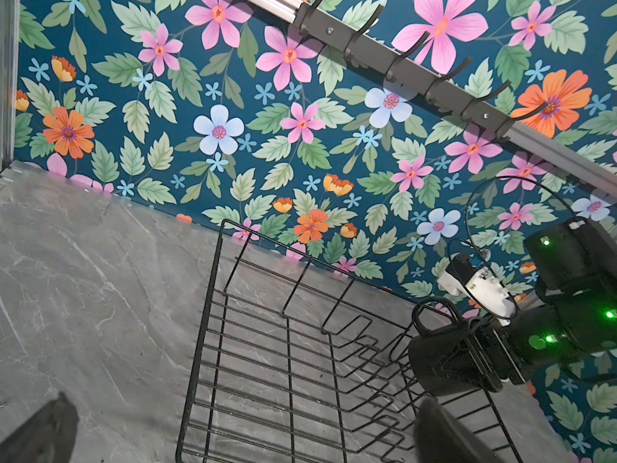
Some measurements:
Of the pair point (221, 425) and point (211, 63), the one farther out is point (211, 63).
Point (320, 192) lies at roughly 0.71 m from the camera.
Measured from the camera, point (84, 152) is 0.57 m away.
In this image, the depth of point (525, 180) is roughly 0.77 m.
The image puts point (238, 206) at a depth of 0.69 m.
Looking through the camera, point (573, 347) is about 0.44 m away.
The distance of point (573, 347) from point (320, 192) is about 0.42 m.
